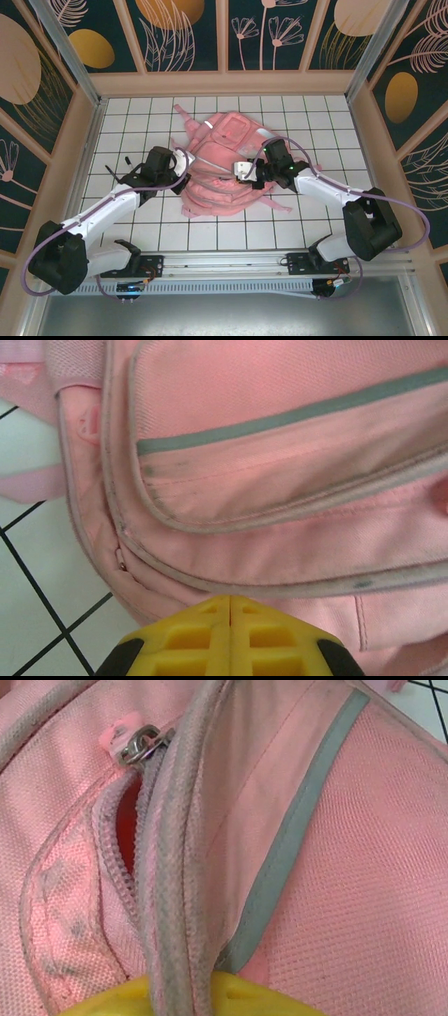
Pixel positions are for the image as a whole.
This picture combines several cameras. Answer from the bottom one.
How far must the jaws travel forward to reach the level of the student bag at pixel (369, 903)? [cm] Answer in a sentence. For the fingertips to be even with the student bag at pixel (369, 903), the arm must advance 5.6cm.
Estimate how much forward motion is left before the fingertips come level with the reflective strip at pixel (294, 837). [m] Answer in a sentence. Along the gripper's pointing direction, the reflective strip at pixel (294, 837) lies ahead of the fingertips by 0.056m.
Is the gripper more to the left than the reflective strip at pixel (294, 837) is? Yes
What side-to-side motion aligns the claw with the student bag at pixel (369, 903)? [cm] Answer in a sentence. In the left-right direction, the student bag at pixel (369, 903) is displaced from the claw by 6.6cm right.
